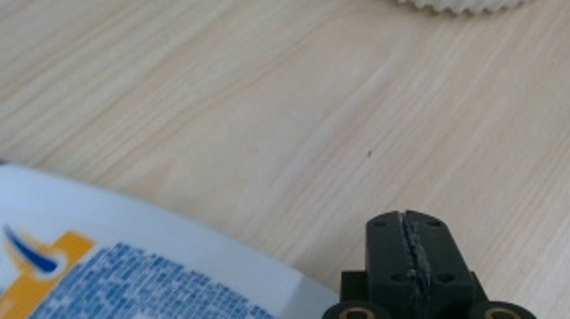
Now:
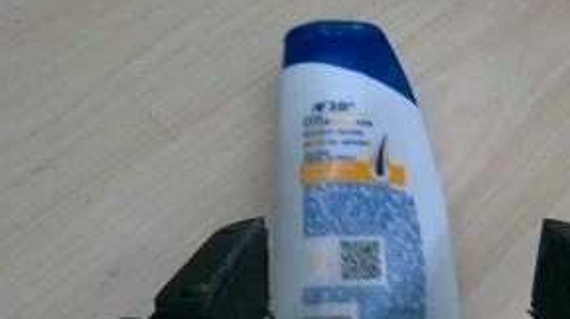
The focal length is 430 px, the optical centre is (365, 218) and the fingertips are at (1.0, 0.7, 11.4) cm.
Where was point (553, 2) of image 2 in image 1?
[328, 23]
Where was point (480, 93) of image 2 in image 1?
[212, 174]
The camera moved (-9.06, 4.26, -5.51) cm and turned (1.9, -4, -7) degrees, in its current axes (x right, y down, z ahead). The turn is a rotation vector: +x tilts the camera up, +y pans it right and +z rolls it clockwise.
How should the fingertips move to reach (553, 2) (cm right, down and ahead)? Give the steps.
Match in image 1: (328, 23)
Lens distortion: small
Corrected for the turn = (328, 23) rotated by (-1.9, 4, 7) degrees = (381, 39)
Shift in x = 381 - 553 = -172 px
Pixels from centre = 381 - 365 = 16 px
Depth = (focal length × move right - pixels from centre × move ahead) / shift = (430 × (-9.06) - 16 × (-5.51)) / (-172) = (-3895.8 - (-88.16)) / (-172) = -3807.64 / (-172) = 22.1 cm
Right of the camera ≈ 9.8 cm
Down from the camera ≈ -11.2 cm
Offset = (right, down, depth) - fingertips = (9.8, -11.2, 22.1) - (1.0, 0.7, 11.4) = (8.8, -11.9, 10.7) cm
Would closing now pinch that exact spot? no
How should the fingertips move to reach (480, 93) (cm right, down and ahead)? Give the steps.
Match in image 1: (212, 174)
Lens distortion: small
Corrected for the turn = (212, 174) rotated by (-1.9, 4, 7) degrees = (251, 173)
Shift in x = 251 - 480 = -229 px
Pixels from centre = 251 - 365 = -114 px
Depth = (focal length × move right - pixels from centre × move ahead) / shift = (430 × (-9.06) - (-114) × (-5.51)) / (-229) = (-3895.8 - 628.14) / (-229) = -4523.94 / (-229) = 19.8 cm
Right of the camera = (x - centre x) × depth / focal length = (480 - 365) × 19.8 / 430 = 5.3 cm
Down from the camera = (y - centre y) × depth / focal length = (93 - 218) × 19.8 / 430 = -5.8 cm
Offset = (right, down, depth) - fingertips = (5.3, -5.8, 19.8) - (1.0, 0.7, 11.4) = (4.3, -6.5, 8.4) cm
Would closing now pinch that exact spot? no
